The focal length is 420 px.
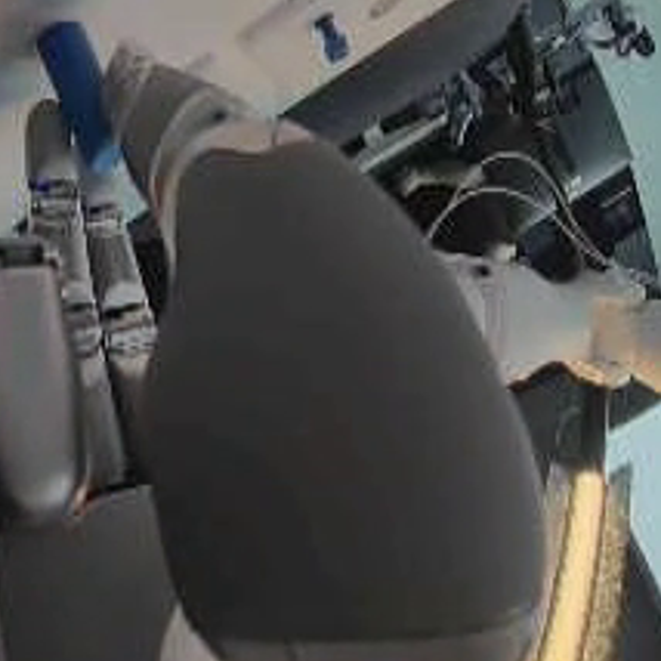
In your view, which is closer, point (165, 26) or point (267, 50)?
point (165, 26)

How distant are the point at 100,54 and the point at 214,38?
0.060 m

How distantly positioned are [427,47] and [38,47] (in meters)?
0.413

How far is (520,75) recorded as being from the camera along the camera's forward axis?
65.5 centimetres

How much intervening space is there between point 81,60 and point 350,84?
323 mm

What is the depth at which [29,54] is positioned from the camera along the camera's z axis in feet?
0.339

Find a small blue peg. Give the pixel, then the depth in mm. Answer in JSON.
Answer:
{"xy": [78, 88], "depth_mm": 97}

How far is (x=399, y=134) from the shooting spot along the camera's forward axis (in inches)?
64.75

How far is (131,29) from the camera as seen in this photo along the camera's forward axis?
5.06 inches

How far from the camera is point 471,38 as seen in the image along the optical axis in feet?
1.589

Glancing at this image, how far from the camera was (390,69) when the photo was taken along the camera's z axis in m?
0.410

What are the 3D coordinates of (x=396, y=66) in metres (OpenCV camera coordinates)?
(0.081, -0.219, 0.410)

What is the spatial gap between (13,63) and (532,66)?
747 mm

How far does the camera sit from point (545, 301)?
0.485 m

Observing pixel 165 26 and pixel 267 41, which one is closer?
pixel 165 26

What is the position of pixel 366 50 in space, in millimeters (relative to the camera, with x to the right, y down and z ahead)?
(37, -174, 303)

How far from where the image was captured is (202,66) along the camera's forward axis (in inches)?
7.38
